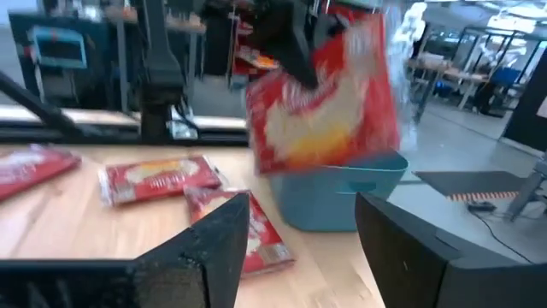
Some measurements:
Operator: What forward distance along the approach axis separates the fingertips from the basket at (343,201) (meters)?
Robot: 0.225 m
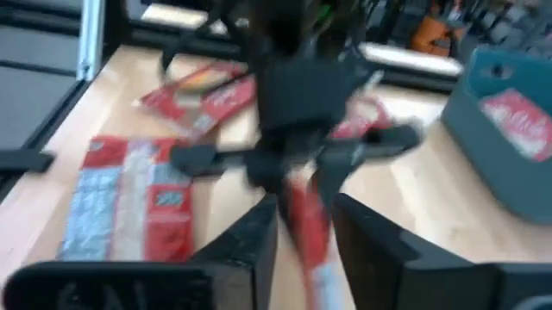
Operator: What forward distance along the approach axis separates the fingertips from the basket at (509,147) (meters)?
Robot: 0.238 m
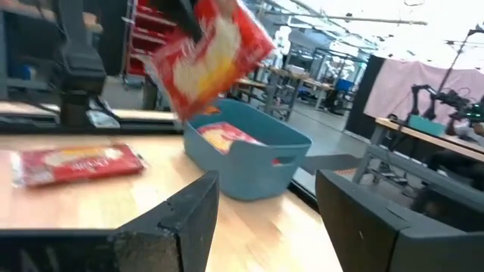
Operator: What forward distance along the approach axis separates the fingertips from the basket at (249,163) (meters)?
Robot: 0.255 m
